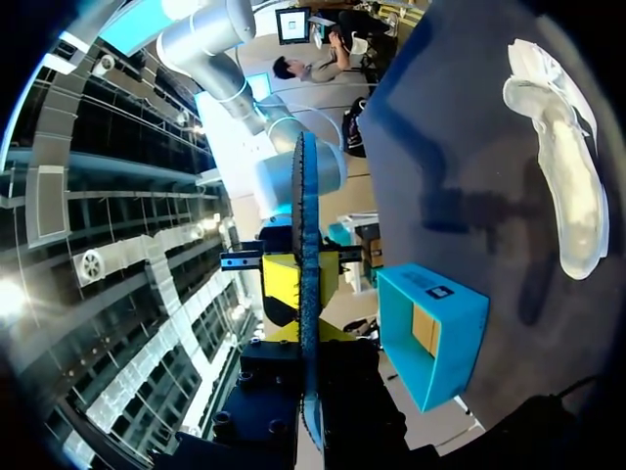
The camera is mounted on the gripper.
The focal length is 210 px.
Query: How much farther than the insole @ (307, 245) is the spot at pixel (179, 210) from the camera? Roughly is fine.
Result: 15 ft
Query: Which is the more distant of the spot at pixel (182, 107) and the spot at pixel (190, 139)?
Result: the spot at pixel (190, 139)
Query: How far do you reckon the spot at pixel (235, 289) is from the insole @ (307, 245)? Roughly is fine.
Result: 23 ft
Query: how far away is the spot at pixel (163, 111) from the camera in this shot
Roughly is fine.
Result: 11 ft
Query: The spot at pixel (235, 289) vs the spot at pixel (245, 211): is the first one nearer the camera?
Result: no
